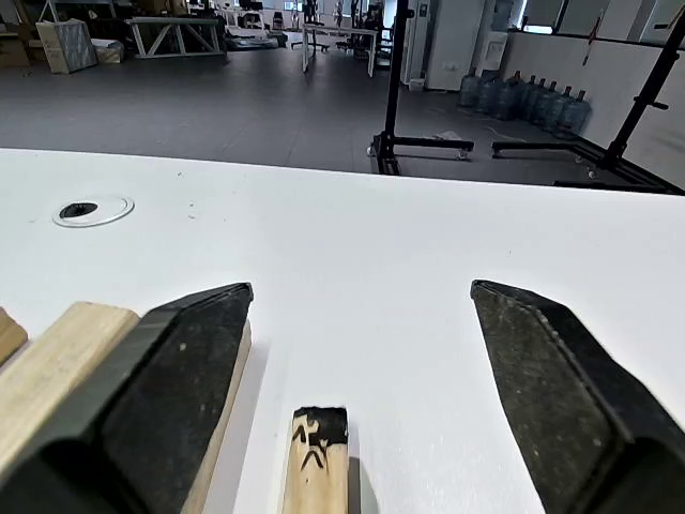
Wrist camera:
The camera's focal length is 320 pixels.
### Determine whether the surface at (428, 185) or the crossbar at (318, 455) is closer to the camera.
the crossbar at (318, 455)

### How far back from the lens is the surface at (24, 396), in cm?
13.1 centimeters

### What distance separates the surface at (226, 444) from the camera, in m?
0.143 meters

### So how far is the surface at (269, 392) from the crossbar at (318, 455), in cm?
5.3 centimeters

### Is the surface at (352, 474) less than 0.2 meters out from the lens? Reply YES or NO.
YES

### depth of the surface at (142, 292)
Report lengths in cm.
21.3 centimeters

